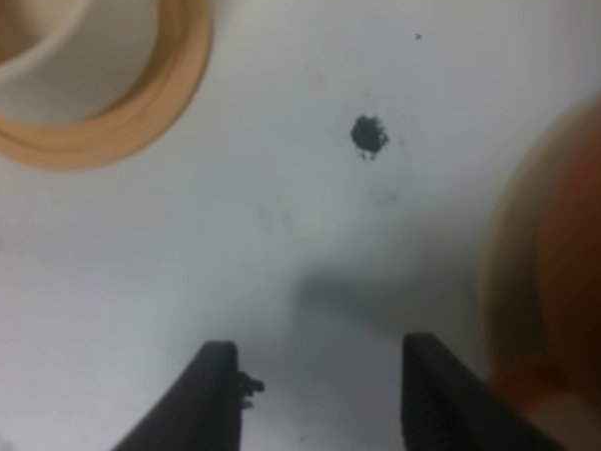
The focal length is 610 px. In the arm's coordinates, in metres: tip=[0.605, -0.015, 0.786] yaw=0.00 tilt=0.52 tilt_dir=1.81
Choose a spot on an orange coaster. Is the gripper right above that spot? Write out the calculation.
Orange coaster: pixel (96, 141)
Spot straight below the gripper: (316, 346)
Gap right in the picture ≈ -0.056 m
Gap up in the picture ≈ 0.051 m
Picture right, in the arm's axes = (cos(yaw), sin(yaw)) = (cos(0.00), sin(0.00)) = (1.000, 0.000)
Picture up, in the arm's axes = (-sin(yaw), cos(yaw)) = (0.000, 1.000)
Move = gap right × picture right + gap up × picture up = -0.056 × (1.000, 0.000) + 0.051 × (0.000, 1.000) = (-0.056, 0.051) m
New position = tip + move = (0.605, -0.015) + (-0.056, 0.051) = (0.549, 0.036) m
Distance to move = √((-0.056)² + 0.051²) = 0.076 m
Lined up (within 0.02 m)? 0.076 ≥ 0.02, so no
